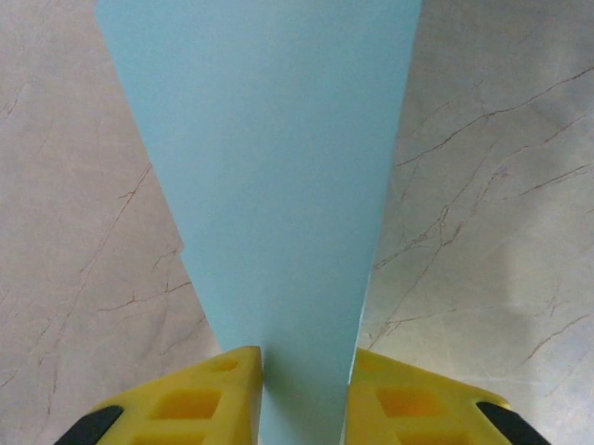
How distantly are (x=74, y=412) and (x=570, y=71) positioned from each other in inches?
7.70

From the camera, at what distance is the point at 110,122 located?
0.15 metres

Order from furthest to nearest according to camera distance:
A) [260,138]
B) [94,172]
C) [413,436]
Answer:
1. [94,172]
2. [260,138]
3. [413,436]

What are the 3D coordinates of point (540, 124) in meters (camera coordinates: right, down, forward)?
(0.066, -0.027, 0.102)

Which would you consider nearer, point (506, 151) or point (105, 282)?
point (506, 151)

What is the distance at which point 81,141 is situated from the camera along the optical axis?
0.494 feet

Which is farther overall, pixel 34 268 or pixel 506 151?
pixel 34 268

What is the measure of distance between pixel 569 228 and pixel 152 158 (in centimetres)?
13.4

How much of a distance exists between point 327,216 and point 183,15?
9.3 centimetres

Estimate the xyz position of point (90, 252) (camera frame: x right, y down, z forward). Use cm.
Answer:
(-8.0, 1.2, 14.3)

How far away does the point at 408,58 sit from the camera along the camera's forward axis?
0.11 m

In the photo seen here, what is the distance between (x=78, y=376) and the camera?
0.453ft

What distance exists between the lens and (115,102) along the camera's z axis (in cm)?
14.8

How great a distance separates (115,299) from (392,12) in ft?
0.45

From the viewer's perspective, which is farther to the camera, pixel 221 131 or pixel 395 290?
pixel 221 131

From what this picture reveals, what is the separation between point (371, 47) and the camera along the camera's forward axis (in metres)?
0.12

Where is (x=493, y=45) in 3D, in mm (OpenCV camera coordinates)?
(57, -51, 108)

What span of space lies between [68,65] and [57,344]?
4.54 inches

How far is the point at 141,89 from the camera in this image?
0.14 meters

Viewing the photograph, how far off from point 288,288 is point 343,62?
0.239ft

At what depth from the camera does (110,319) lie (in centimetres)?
13.7

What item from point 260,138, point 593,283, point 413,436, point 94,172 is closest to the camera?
point 413,436

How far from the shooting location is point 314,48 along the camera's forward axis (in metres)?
0.12
